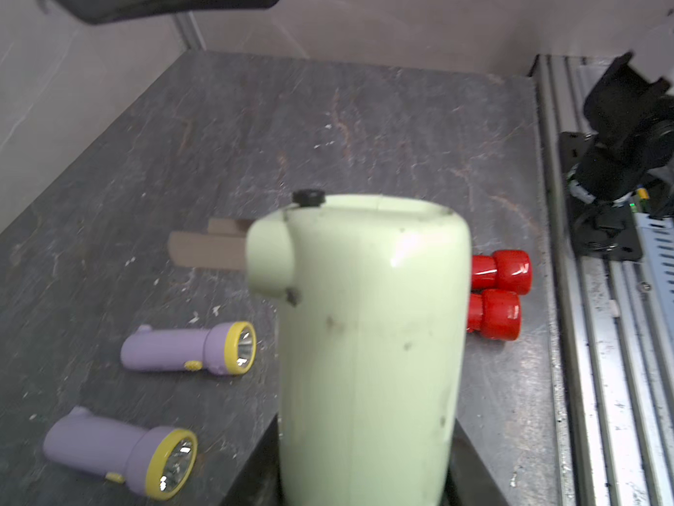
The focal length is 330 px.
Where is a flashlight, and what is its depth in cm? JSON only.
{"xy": [145, 458], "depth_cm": 25.5}
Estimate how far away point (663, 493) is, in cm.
25.9
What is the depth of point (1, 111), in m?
0.443
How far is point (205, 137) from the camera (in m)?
0.545
